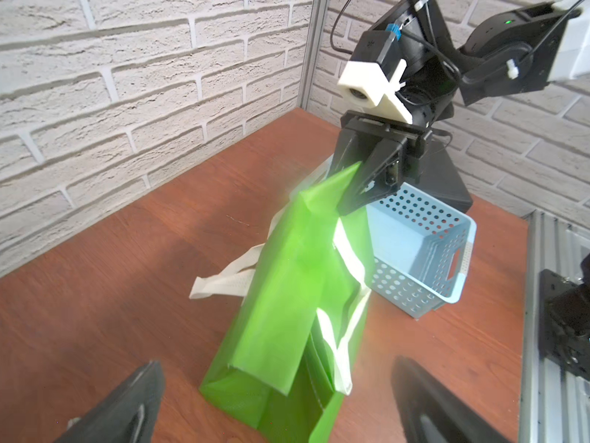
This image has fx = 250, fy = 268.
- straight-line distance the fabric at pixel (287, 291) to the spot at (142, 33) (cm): 47
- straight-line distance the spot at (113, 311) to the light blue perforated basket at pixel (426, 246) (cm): 58
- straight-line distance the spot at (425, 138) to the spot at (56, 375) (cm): 50
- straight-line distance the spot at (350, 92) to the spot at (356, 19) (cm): 64
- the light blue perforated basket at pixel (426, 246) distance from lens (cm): 54
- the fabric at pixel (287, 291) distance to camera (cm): 16
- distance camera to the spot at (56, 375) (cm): 29
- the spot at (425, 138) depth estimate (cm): 25
